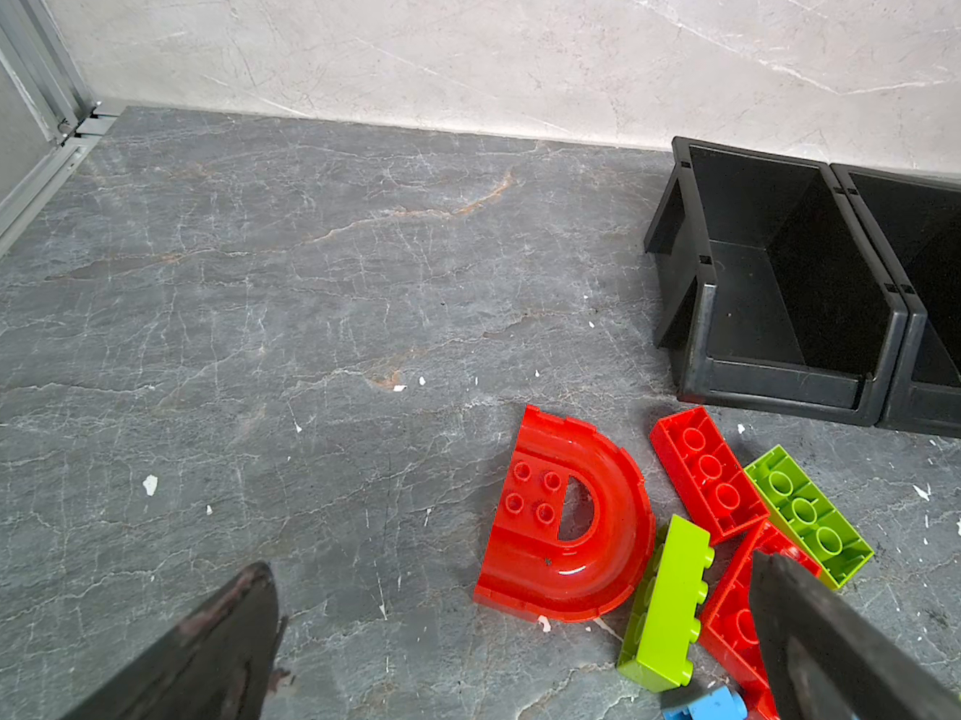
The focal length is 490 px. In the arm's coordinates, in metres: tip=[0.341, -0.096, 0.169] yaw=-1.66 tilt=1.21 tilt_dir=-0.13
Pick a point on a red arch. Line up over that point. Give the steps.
Red arch: at (567, 517)
Spot straight below the gripper: (477, 710)
Gap right in the image ≈ 0.043 m
Gap up in the image ≈ 0.076 m
Image right, in the arm's axes = (cos(yaw), sin(yaw)) = (cos(-1.66), sin(-1.66)) = (-0.089, -0.996)
Image up, in the arm's axes = (-sin(yaw), cos(yaw)) = (0.996, -0.089)
Move = gap right × image right + gap up × image up = 0.043 × (-0.089, -0.996) + 0.076 × (0.996, -0.089) = (0.072, -0.050) m
Target = tip + move = (0.341, -0.096) + (0.072, -0.050) = (0.413, -0.146) m
Distance to move = √(0.072² + (-0.050)²) = 0.088 m
Lined up already (within 0.02 m)? 0.088 ≥ 0.02, so no
